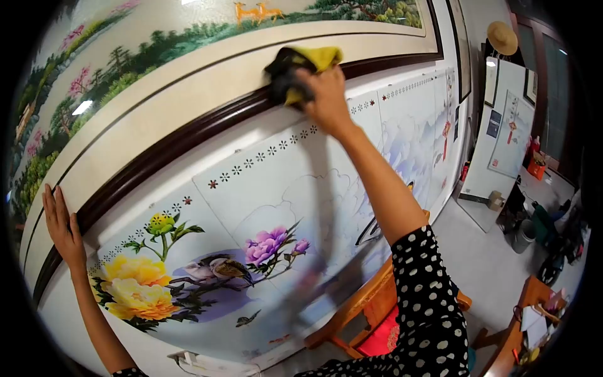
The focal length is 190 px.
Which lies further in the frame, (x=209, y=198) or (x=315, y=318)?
(x=315, y=318)

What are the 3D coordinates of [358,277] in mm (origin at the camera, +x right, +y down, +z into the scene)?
(278, 495, 839)

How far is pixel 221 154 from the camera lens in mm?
331

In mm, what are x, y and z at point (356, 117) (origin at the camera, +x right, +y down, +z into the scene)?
(138, -153, 460)

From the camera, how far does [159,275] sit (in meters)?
0.305

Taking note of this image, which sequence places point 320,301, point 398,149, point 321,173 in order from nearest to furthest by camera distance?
point 321,173 → point 398,149 → point 320,301

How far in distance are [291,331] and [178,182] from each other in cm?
89.0

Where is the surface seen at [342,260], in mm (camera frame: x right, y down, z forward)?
(156, 319, 691)

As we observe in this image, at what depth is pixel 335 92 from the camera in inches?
12.19

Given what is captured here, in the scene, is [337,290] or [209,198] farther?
[337,290]

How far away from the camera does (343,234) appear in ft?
2.039

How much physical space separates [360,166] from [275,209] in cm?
21.3

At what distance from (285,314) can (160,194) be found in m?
0.652

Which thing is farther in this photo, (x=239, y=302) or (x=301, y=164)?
(x=239, y=302)

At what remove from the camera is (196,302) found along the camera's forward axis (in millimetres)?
384

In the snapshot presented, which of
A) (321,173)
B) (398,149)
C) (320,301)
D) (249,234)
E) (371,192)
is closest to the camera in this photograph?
(371,192)

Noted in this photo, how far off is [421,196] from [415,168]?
0.304m

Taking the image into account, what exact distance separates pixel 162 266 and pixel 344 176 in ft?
1.669

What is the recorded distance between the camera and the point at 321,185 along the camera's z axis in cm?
47.5

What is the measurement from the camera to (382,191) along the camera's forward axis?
0.987 ft

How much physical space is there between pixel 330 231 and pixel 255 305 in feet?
1.143

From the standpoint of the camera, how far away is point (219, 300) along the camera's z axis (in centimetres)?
42.3

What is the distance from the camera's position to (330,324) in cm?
40.9
